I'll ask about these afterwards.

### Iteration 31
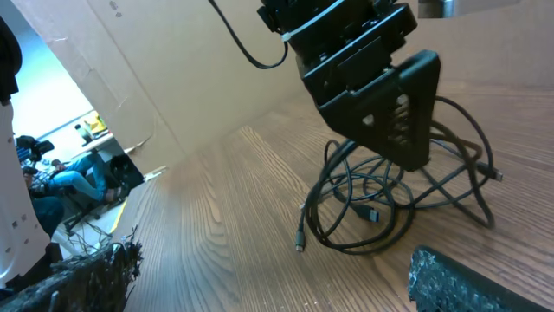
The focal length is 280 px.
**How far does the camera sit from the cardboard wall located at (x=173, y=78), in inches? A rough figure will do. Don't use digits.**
Thirty-three inches

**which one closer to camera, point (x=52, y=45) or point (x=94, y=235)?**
Point (x=52, y=45)

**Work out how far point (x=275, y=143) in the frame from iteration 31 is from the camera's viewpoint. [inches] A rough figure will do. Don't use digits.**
Twenty-eight inches


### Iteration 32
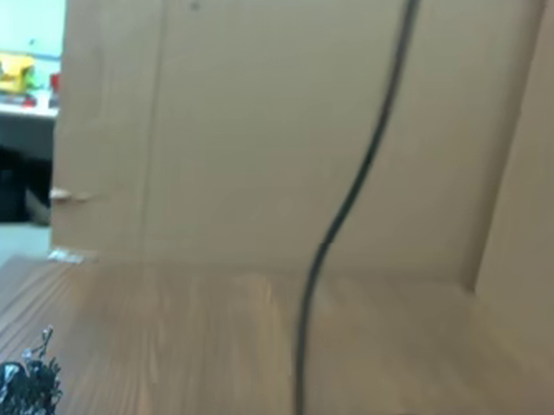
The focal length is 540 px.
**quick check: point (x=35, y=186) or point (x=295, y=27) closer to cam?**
Point (x=295, y=27)

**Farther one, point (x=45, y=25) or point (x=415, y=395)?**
Point (x=45, y=25)

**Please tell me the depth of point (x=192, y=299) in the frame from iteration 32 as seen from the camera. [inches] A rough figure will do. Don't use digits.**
Thirty-three inches

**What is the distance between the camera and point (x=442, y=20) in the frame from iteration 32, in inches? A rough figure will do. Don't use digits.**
Thirty-seven inches

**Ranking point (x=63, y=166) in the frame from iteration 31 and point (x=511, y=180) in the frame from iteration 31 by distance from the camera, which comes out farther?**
Point (x=63, y=166) in the frame from iteration 31

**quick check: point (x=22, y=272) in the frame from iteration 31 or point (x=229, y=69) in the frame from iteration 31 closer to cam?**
Point (x=22, y=272) in the frame from iteration 31

